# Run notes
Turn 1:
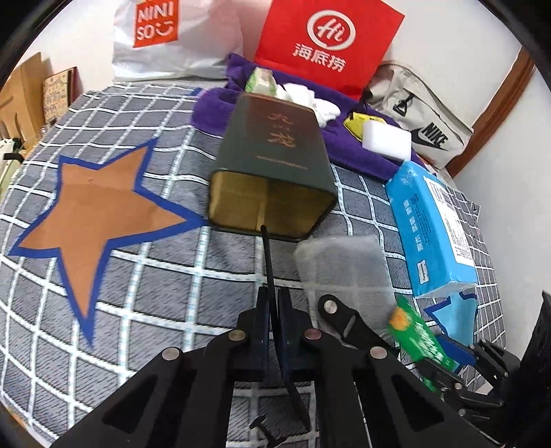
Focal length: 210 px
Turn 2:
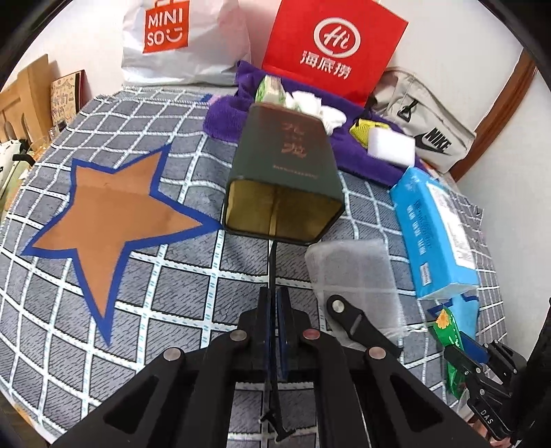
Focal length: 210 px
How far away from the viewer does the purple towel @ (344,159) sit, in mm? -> 235 mm
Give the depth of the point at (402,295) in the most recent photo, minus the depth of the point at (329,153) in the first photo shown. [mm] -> -44 mm
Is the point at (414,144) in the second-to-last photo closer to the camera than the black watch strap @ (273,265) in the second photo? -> no
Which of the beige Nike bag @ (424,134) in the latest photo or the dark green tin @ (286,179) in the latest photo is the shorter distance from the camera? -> the dark green tin
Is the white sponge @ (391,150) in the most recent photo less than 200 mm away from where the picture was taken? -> no
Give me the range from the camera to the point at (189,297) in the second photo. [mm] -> 134 mm
